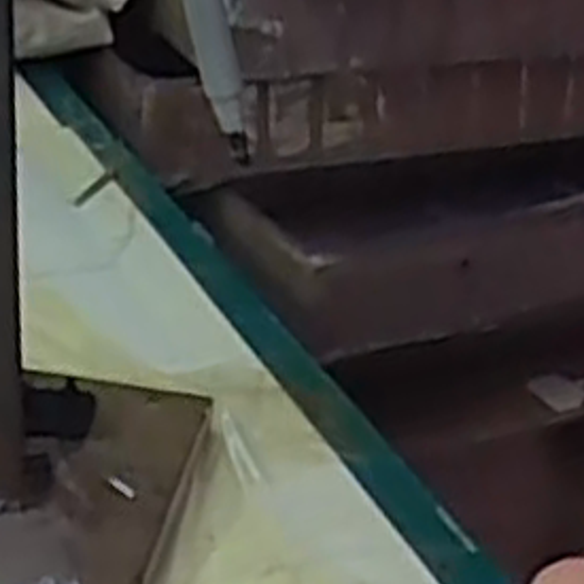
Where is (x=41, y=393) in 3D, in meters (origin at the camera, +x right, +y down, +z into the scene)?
(-0.068, 0.027, 0.389)

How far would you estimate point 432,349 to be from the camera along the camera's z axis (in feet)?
2.241

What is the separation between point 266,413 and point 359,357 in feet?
0.787

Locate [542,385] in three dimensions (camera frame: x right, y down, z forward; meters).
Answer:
(0.133, 0.049, 0.772)

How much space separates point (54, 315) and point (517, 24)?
32.9 cm

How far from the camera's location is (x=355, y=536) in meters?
0.373

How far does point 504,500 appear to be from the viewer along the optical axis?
78.1 cm

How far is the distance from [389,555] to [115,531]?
69 millimetres

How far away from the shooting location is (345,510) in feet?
1.253

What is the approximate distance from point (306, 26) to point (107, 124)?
101mm

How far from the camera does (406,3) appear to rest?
0.656 metres

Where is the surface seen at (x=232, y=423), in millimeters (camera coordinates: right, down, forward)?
(-17, 37, 408)

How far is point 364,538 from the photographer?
0.371 metres

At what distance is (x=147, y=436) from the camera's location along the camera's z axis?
1.284ft

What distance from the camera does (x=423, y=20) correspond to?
66.9 cm

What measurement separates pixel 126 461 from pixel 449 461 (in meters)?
0.371

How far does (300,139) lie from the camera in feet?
2.246
